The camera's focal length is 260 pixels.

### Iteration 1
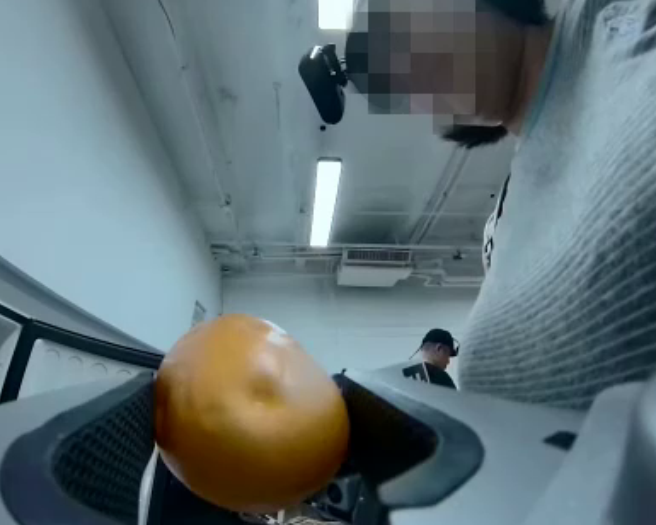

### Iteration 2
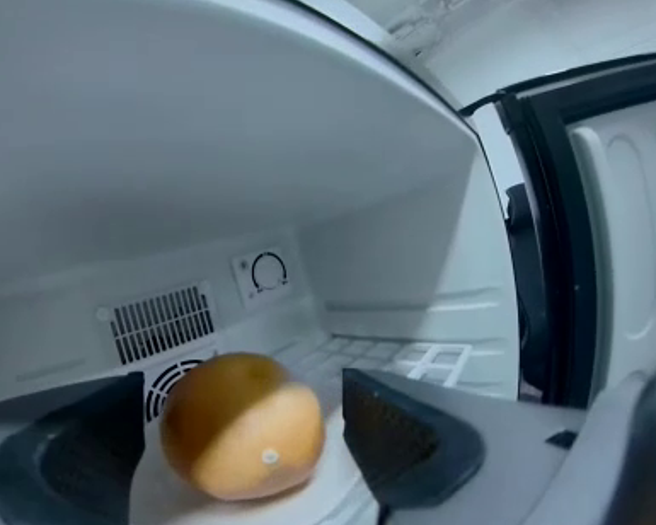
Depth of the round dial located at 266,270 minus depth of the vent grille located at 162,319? Just about 0.09 metres.
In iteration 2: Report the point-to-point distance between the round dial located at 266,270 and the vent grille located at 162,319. Estimated: 0.12 metres.
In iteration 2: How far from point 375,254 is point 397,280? I get 0.03 metres.
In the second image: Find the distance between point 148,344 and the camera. It's 0.18 metres away.
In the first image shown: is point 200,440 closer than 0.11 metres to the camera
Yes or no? Yes.
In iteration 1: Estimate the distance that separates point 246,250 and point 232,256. Roughly 0.35 metres.
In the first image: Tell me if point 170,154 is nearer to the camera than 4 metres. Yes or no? Yes.
